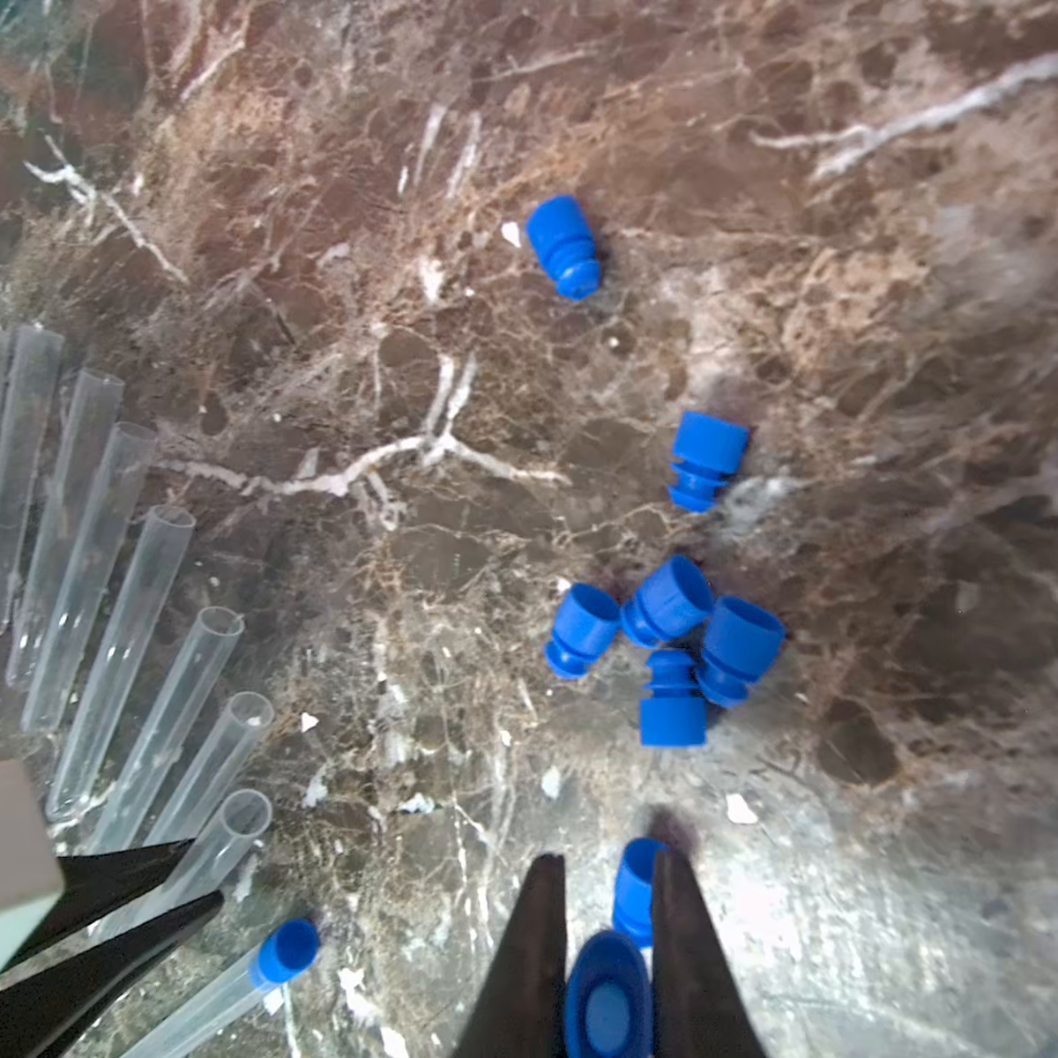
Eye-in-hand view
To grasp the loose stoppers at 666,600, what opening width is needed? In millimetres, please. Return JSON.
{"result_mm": 15}
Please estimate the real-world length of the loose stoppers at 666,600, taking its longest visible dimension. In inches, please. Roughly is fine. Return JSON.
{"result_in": 1}
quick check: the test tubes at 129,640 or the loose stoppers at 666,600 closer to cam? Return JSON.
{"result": "loose stoppers"}
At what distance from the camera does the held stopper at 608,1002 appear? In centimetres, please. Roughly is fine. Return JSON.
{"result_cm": 7}
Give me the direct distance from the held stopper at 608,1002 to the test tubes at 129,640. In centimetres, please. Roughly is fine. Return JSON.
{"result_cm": 27}
